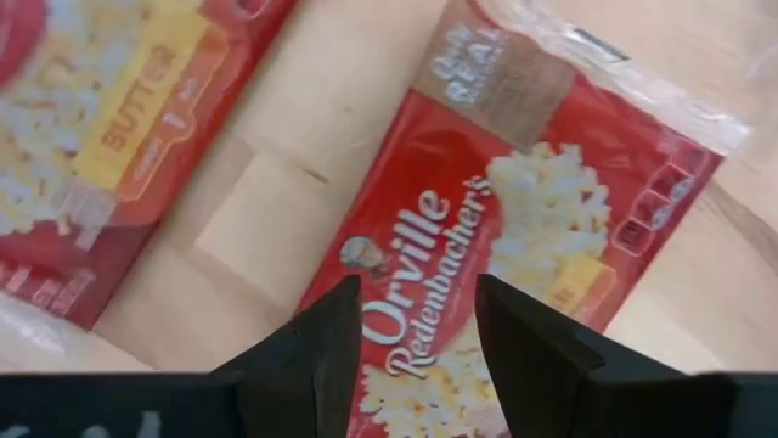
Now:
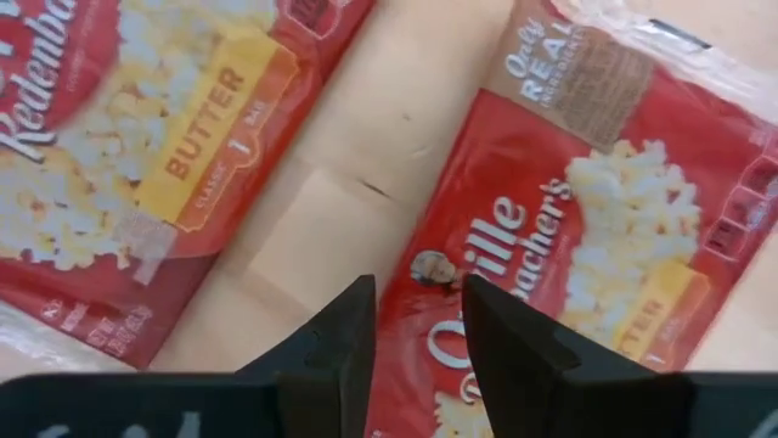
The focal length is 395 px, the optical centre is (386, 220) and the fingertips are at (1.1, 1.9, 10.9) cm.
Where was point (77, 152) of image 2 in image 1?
[10, 122]
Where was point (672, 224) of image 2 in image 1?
[585, 222]
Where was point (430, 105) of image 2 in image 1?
[367, 99]
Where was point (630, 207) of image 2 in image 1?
[546, 205]
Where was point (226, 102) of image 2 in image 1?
[159, 77]
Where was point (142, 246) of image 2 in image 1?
[82, 214]
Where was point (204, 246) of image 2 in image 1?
[144, 215]
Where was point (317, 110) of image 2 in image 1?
[251, 90]
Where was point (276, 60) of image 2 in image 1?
[207, 37]
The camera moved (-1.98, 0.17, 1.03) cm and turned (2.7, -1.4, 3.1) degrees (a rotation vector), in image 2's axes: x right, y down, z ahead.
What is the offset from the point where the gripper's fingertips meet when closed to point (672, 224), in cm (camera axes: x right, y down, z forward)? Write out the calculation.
Match in image 1: (585, 222)
Lens distortion: small
Corrected for the turn = (585, 222) rotated by (-2.7, 1.4, -3.1) degrees = (598, 230)
Parallax in x = 598 − 672 = -74 px
Pixels from centre = 598 − 386 = 212 px
Depth = (focal length × move right − pixels from centre × move ahead) / parallax = (395 × (-1.98) − 212 × 1.03) / (-74) = (-782.1 − 218.36) / (-74) = -1000.46 / (-74) = 13.5 cm
Right of the camera = (x − centre x) × depth / focal length = (672 − 386) × 13.5 / 395 = 9.8 cm
Down from the camera = (y − centre y) × depth / focal length = (224 − 220) × 13.5 / 395 = 0.1 cm
From the fingertips = (right, down, depth) − fingertips = (9.8, 0.1, 13.5) − (1.1, 1.9, 10.9) = (8.7, -1.8, 2.6) cm
If I closed now, would that point be between the fingertips? no
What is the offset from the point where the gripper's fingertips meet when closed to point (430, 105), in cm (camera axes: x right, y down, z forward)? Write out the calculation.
Match in image 1: (367, 99)
Lens distortion: small
Corrected for the turn = (367, 99) rotated by (-2.7, 1.4, -3.1) degrees = (371, 120)
Parallax in x = 371 − 430 = -59 px
Pixels from centre = 371 − 386 = -15 px
Depth = (focal length × move right − pixels from centre × move ahead) / parallax = (395 × (-1.98) − (-15) × 1.03) / (-59) = (-782.1 − (-15.45)) / (-59) = -766.65 / (-59) = 13.0 cm
Right of the camera = (x − centre x) × depth / focal length = (430 − 386) × 13.0 / 395 = 1.4 cm
Down from the camera = (y − centre y) × depth / focal length = (105 − 220) × 13.0 / 395 = -3.8 cm
From the fingertips = (right, down, depth) − fingertips = (1.4, -3.8, 13.0) − (1.1, 1.9, 10.9) = (0.3, -5.7, 2.1) cm
If I closed now, would that point be between the fingertips? no
